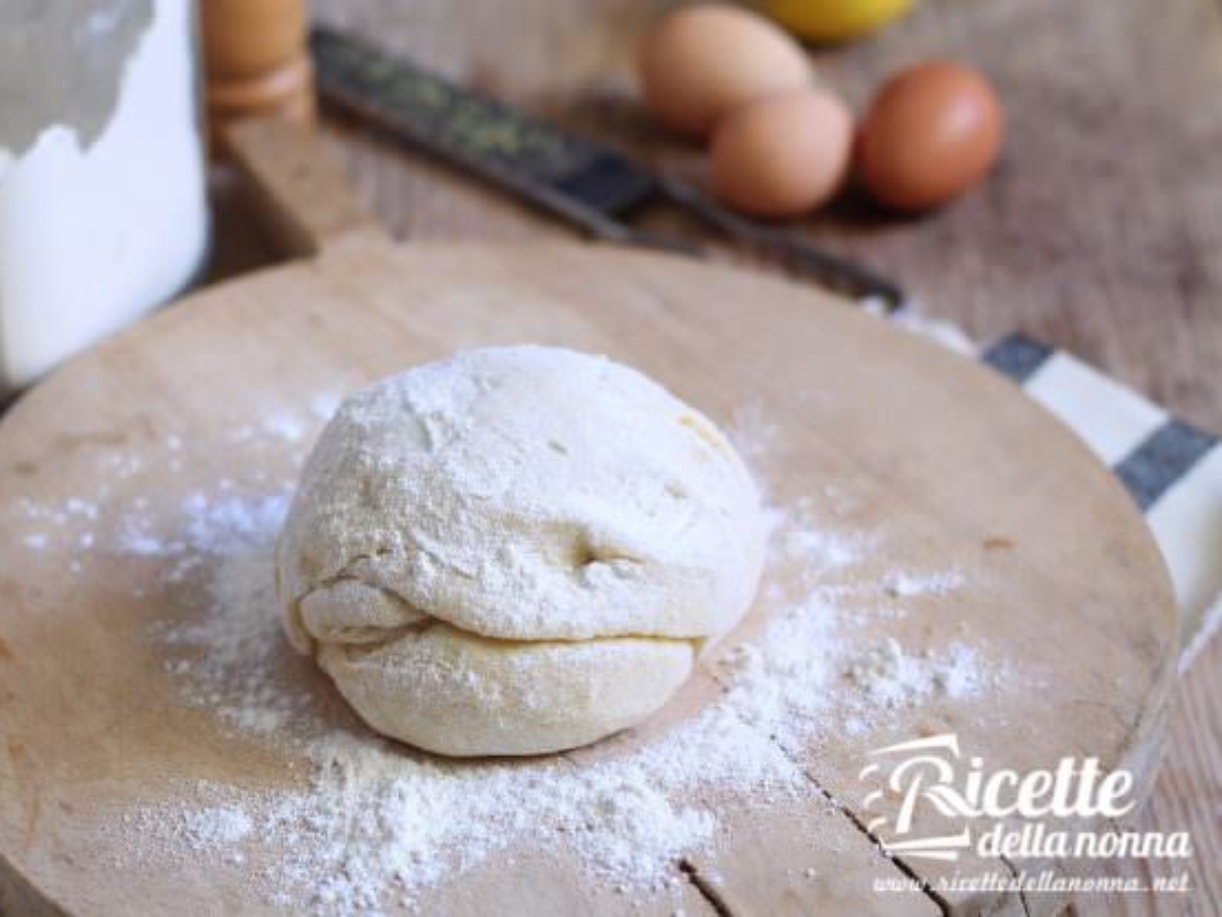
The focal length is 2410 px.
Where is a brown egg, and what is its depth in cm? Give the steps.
Pixel: (928, 136)
Opposite edges: (875, 196), (981, 76)
Apparent size = sqrt((981 - 875)^2 + (196 - 76)^2) = 160 px
Physical size: about 5.4 cm
Depth = focal length * physical size / apparent size = 2410 * 5.4 / 160 = 81.3 cm
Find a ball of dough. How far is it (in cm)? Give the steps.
Pixel: (516, 550)
Opposite edges: (282, 585), (760, 514)
Apparent size = sqrt((760 - 282)^2 + (585 - 514)^2) = 483 px
Physical size: about 11.7 cm
Depth = focal length * physical size / apparent size = 2410 * 11.7 / 483 = 58.4 cm
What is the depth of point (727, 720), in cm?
59.7
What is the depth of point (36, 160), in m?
0.66
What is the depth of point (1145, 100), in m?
0.92
